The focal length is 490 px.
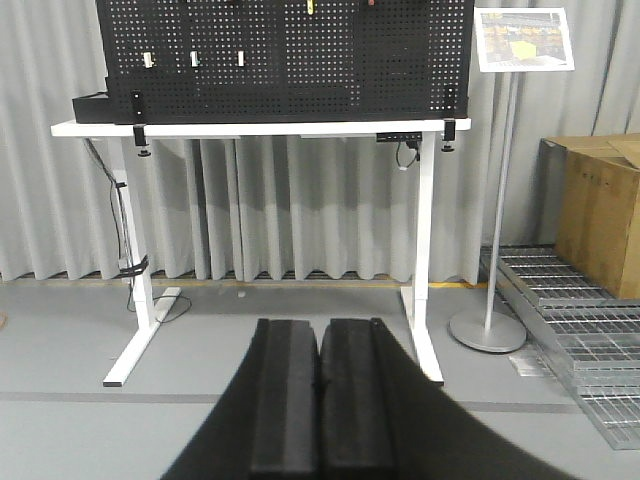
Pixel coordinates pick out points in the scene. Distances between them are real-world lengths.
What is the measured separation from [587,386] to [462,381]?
1.165 feet

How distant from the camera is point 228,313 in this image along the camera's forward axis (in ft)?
6.722

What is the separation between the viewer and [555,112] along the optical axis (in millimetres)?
2125

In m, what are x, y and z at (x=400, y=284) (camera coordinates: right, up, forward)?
(0.363, -0.274, 2.251)

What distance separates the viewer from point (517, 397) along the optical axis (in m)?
1.508

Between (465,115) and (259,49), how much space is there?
59.5cm

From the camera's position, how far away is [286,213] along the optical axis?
2212 mm

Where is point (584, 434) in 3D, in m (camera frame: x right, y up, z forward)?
(0.716, -0.572, 1.358)

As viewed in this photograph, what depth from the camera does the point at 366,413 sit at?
0.270ft

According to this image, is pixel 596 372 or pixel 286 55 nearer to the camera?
pixel 286 55

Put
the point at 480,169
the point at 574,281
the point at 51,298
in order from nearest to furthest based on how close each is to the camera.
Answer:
the point at 574,281 < the point at 480,169 < the point at 51,298

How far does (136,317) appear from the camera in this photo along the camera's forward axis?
2026 mm

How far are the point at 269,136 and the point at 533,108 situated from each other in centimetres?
112.2

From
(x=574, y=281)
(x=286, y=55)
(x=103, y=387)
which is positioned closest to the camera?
(x=286, y=55)

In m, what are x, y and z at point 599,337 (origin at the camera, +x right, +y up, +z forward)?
(0.873, -0.355, 1.567)

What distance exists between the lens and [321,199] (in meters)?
2.179

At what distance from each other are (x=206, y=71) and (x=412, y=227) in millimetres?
1180

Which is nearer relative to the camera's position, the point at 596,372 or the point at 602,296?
the point at 596,372

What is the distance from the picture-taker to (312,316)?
6.535 feet

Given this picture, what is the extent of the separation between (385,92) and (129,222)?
3.252ft

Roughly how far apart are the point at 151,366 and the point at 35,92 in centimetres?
124.3

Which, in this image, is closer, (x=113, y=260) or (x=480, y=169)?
(x=480, y=169)

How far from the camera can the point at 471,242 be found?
215.6 centimetres
